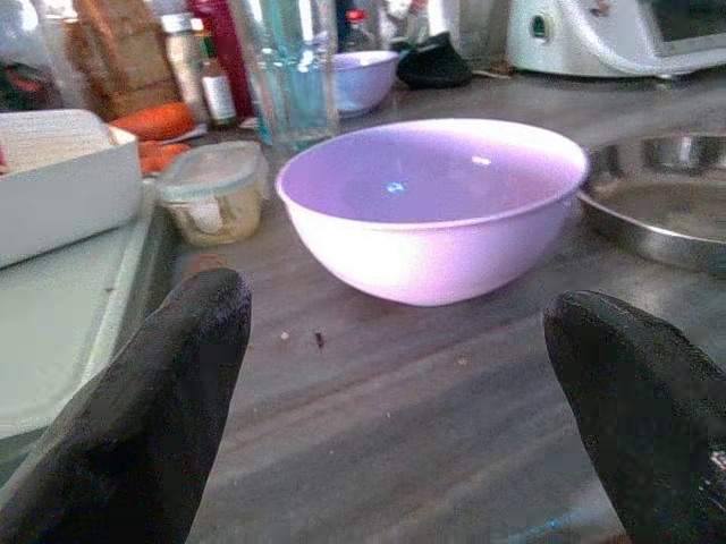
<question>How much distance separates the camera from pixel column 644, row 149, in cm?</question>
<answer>28.5</answer>
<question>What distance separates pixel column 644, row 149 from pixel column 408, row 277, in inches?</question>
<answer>8.0</answer>
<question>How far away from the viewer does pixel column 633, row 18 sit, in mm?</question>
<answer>517</answer>
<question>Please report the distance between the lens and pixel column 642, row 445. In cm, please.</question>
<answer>6.9</answer>
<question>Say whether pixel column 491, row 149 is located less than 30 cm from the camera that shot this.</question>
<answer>yes</answer>
